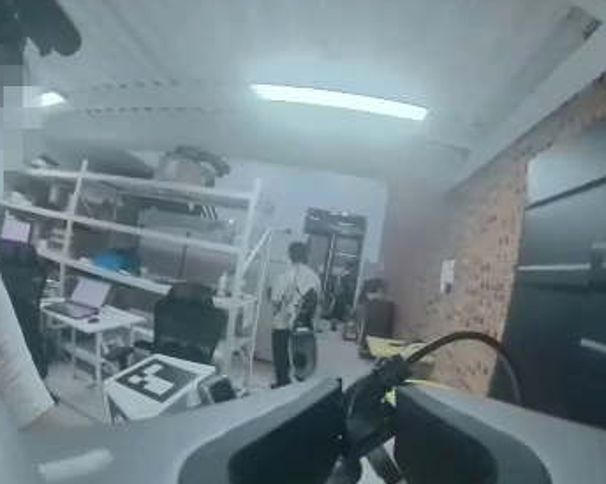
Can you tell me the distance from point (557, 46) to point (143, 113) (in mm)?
4012

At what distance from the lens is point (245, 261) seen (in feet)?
6.620

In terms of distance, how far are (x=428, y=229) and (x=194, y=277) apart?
3.177 meters

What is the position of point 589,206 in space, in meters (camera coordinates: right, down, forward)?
(0.346, -0.051, 0.209)

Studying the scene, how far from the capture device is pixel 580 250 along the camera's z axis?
214mm

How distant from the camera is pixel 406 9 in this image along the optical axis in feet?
3.659

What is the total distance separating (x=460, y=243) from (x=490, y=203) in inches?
20.39

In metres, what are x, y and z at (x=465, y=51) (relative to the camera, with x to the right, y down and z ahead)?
(0.906, -1.185, 1.221)

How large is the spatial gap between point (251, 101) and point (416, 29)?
5.567ft

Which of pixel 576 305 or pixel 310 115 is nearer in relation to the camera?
pixel 576 305

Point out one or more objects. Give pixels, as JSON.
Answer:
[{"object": "black cable", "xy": [460, 337]}]

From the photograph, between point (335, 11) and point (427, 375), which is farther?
point (427, 375)

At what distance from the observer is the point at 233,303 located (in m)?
1.934

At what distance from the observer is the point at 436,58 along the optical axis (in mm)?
1375

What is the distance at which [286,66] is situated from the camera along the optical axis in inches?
74.06

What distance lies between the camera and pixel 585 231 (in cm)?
20.9

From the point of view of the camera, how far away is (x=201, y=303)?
6.050 ft

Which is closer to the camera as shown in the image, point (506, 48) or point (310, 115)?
point (506, 48)
